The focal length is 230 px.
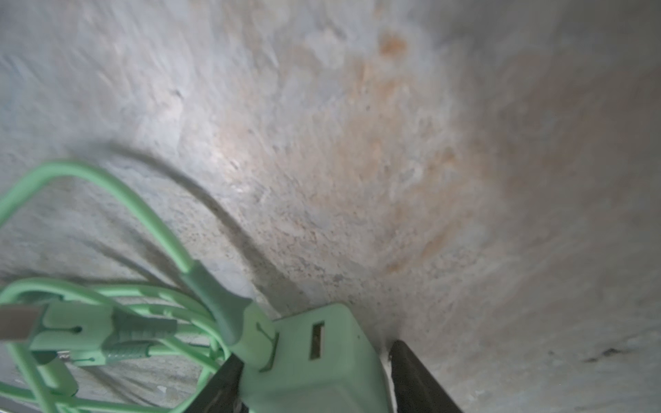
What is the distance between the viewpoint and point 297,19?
4.6cm

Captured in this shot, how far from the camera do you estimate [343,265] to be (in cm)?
7.8

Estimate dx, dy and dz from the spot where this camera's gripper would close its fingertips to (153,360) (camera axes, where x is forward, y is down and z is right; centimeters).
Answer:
(1.7, 1.3, -8.2)

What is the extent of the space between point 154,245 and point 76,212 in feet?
0.076

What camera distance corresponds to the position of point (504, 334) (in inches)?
3.60

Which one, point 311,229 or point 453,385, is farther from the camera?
point 453,385

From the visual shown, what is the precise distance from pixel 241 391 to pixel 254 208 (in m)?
0.053

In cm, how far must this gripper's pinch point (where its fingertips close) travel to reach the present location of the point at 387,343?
2.7

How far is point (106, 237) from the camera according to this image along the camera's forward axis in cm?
7.5

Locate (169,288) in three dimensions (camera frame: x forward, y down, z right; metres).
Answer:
(0.086, 0.024, -0.056)

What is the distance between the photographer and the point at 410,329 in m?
0.092

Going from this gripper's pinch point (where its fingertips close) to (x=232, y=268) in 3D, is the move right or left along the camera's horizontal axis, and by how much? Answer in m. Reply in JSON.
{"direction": "left", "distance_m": 0.031}

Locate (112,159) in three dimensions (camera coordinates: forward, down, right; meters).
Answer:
(0.062, -0.015, -0.056)

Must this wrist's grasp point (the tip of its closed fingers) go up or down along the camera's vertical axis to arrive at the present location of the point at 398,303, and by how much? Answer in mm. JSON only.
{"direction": "up", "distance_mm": 22}

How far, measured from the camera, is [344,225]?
7.0 cm

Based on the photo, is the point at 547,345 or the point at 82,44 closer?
the point at 82,44

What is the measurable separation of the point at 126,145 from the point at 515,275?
122 millimetres

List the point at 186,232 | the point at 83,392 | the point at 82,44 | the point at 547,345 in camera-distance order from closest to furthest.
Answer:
the point at 82,44 < the point at 186,232 < the point at 547,345 < the point at 83,392

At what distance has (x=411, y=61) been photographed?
0.049 metres

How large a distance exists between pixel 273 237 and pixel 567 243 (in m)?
0.090

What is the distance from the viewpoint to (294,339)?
0.077 metres

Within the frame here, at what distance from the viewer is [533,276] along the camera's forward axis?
3.02 inches

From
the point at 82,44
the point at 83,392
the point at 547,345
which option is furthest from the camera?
the point at 83,392

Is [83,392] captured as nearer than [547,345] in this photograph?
No

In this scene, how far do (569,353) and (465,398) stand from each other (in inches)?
1.94

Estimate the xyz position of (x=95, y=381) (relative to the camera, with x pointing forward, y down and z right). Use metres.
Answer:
(0.126, 0.083, -0.123)

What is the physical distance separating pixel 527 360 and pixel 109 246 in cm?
16.9
